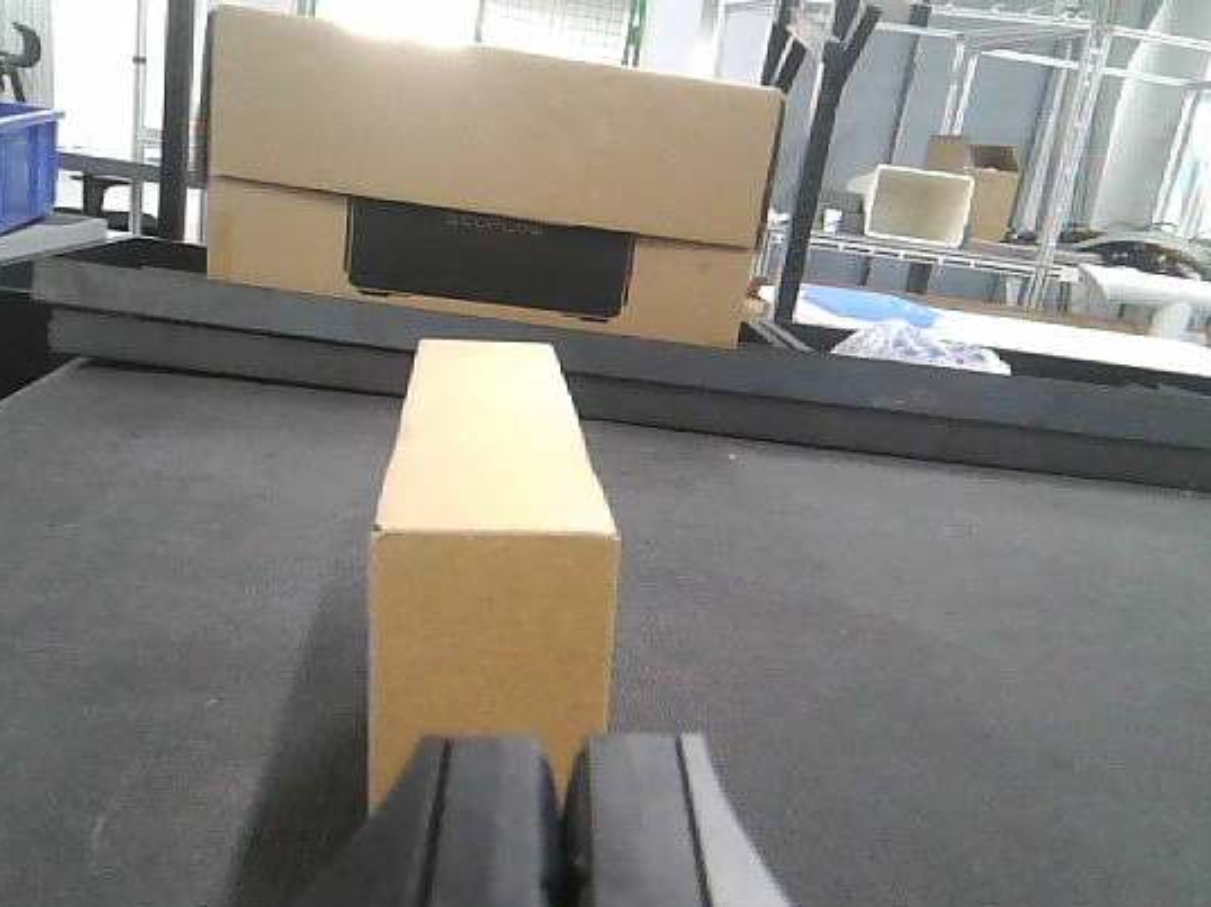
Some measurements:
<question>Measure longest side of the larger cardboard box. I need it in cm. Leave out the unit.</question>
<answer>47.5</answer>
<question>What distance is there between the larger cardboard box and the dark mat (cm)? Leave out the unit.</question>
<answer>57.2</answer>
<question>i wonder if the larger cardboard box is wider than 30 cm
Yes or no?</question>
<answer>No.</answer>
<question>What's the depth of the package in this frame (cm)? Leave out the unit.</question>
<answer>27.6</answer>
